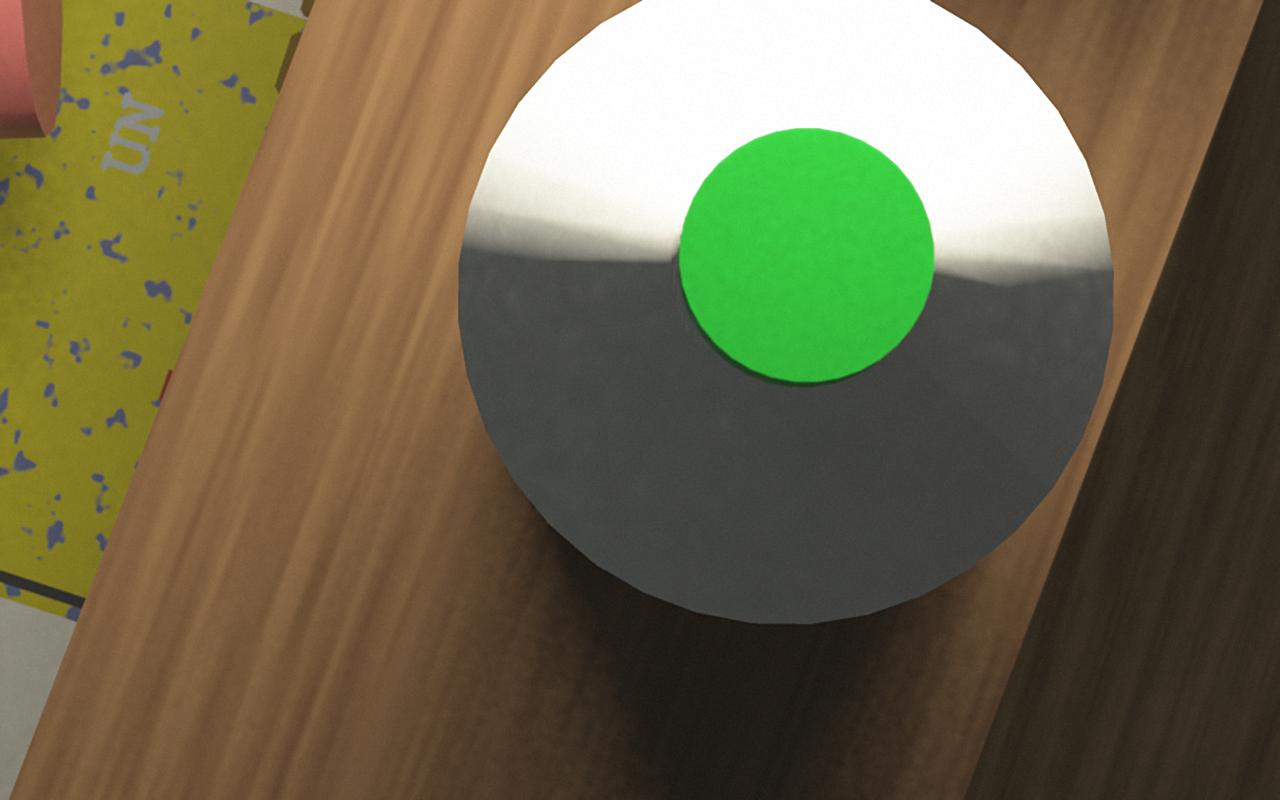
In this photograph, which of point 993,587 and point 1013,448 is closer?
point 1013,448

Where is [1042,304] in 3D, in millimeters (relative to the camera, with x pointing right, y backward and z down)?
(52, -611, -12)

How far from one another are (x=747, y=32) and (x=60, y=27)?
1.743 feet

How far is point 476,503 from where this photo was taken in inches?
33.99

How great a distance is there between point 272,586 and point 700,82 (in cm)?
28.0

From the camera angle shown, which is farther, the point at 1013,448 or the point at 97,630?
the point at 97,630

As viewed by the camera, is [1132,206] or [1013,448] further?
[1132,206]

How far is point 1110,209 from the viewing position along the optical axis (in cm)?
86.6

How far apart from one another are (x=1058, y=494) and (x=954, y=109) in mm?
264

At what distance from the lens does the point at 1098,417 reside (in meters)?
0.864

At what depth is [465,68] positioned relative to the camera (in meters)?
0.867

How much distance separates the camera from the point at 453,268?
0.865 metres

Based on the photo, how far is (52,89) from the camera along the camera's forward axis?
1.102 metres

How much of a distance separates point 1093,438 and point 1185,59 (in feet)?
0.235

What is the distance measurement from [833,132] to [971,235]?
0.044m

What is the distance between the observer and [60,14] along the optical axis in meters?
1.122

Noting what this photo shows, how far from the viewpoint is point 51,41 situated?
1103 mm

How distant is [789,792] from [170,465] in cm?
12.8

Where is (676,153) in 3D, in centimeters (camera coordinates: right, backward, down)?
(0.5, -59.0, -3.1)

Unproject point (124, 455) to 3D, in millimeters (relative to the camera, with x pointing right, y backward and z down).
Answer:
(-136, -1246, 15)

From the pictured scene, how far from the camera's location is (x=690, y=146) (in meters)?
0.589
